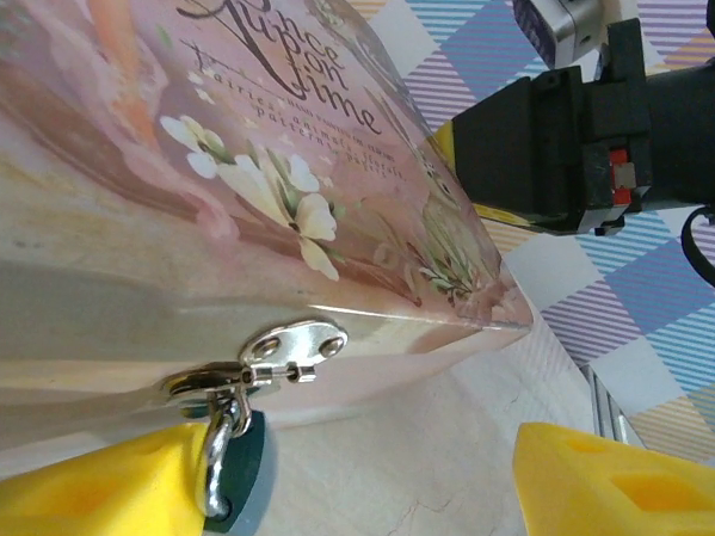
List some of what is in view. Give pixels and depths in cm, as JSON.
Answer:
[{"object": "padlock", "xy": [244, 482], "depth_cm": 8.2}, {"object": "silver hasp", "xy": [277, 352], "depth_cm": 7.5}, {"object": "pink tin", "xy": [223, 164], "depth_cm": 7.3}]

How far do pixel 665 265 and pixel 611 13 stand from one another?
0.434m

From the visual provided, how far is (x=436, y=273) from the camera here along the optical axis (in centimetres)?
11.9

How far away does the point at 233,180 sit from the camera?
0.239 feet

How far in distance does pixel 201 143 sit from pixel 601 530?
79 millimetres

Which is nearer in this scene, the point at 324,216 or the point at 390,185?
the point at 324,216

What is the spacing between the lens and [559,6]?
0.204 m

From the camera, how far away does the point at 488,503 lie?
0.241 m

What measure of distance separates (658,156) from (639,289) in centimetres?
44.9

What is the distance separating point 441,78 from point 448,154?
17.13 inches

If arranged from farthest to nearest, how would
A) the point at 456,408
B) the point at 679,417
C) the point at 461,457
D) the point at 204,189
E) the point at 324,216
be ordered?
the point at 679,417, the point at 456,408, the point at 461,457, the point at 324,216, the point at 204,189

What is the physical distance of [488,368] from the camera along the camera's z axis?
1.116 feet

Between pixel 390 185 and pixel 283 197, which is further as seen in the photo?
pixel 390 185

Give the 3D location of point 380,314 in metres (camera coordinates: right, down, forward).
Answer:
(0.004, 0.009, 0.086)

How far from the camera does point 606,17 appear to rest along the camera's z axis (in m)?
0.205

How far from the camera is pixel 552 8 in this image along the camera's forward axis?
20.6 centimetres

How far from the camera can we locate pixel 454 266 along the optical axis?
0.439 ft

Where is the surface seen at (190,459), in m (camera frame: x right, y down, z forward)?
(-0.030, 0.034, 0.082)
